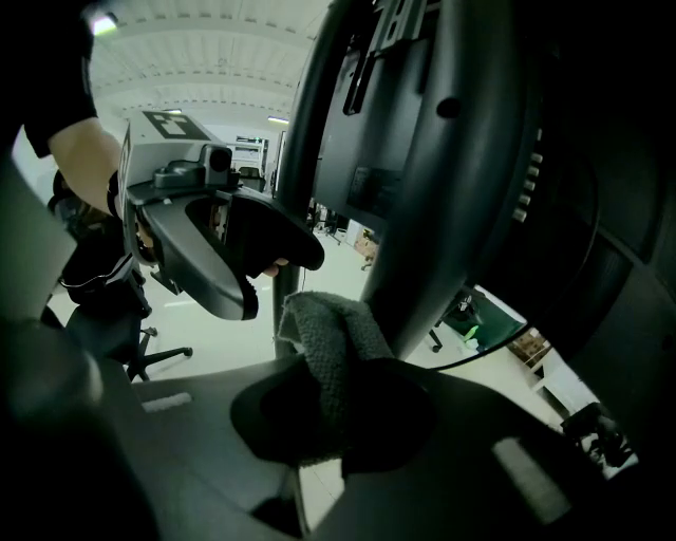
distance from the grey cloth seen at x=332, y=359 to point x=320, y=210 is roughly 157.3 inches
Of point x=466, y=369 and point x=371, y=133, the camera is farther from point x=466, y=369.
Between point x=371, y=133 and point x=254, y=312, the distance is 10.3 inches.
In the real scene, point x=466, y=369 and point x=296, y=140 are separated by 75.2 inches, point to point.
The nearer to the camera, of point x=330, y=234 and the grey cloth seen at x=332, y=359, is the grey cloth seen at x=332, y=359.
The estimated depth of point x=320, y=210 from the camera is 147.7 inches.
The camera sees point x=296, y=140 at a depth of 6.6 inches.
